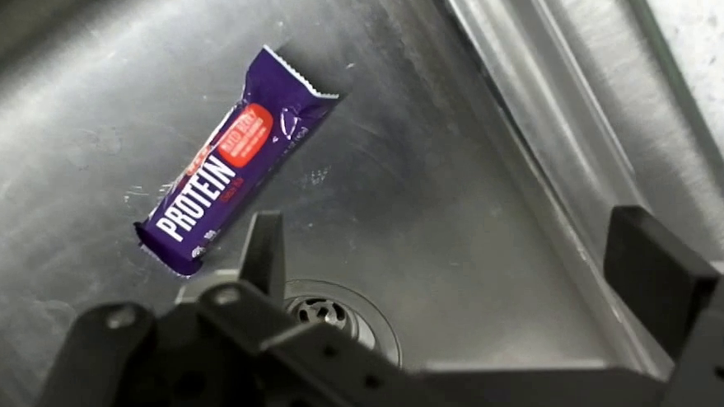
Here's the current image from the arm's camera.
Find the depth of pixel (x=30, y=130).
Answer:
It's about 34.3 cm away.
Where along the depth axis is pixel (x=551, y=163), counting from the camera?
Answer:
I'd estimate 20.8 cm.
Which one is more distant from the lens: pixel (x=602, y=39) or pixel (x=58, y=25)?
Answer:
Pixel (x=58, y=25) is the more distant one.
Estimate the distance that separates pixel (x=516, y=400) and pixel (x=602, y=39).
Answer:
Somewhere around 14.0 cm.
From where this photo was taken, how far away is pixel (x=516, y=400)?
Answer:
The depth is 9.0 cm.
Which sits closer to the camera, pixel (x=609, y=378) or pixel (x=535, y=132), in this frame?
Answer:
Pixel (x=609, y=378), by the look of it.
distance from pixel (x=30, y=130) to pixel (x=535, y=132)?
Answer:
I get 28.9 cm.
